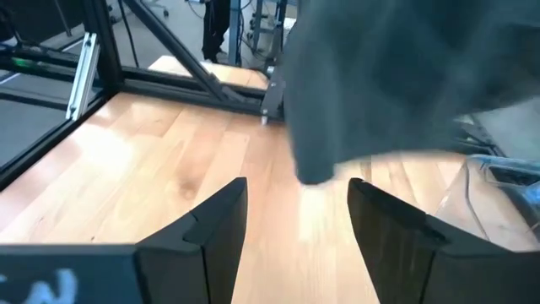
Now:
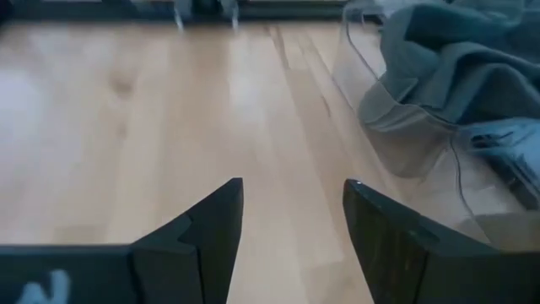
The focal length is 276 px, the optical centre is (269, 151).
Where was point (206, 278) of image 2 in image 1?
on the gripper
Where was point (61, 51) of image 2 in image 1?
[149, 126]
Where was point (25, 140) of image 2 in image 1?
[78, 223]
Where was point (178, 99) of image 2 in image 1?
hidden
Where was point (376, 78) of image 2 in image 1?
hidden
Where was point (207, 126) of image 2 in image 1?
[264, 260]
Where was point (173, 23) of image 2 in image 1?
[259, 119]
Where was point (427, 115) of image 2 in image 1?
out of view
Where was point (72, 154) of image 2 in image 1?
hidden
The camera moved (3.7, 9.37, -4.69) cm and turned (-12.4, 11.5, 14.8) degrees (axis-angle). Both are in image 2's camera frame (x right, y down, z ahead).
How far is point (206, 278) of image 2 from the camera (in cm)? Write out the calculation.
Same point in image 1: it moves with the camera, so can't triangulate
Depth by eye ≈ 6.5 cm
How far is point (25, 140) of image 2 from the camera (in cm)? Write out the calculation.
Same point in image 1: (78, 223)
Lens distortion: small
With the camera's turn undone = (78, 223) rotated by (12.4, -11.5, -14.8) degrees = (19, 227)
Parallax in y = 227 − 140 = 87 px
Pixels from centre = 227 − 151 = 76 px
Depth = (focal length × move down − pixels from centre × move ahead) ÷ parallax = (276 × 9.37 − 76 × (-4.69)) ÷ 87 = (2586.12 − (-356.44)) ÷ 87 = 2942.56 ÷ 87 = 33.8 cm
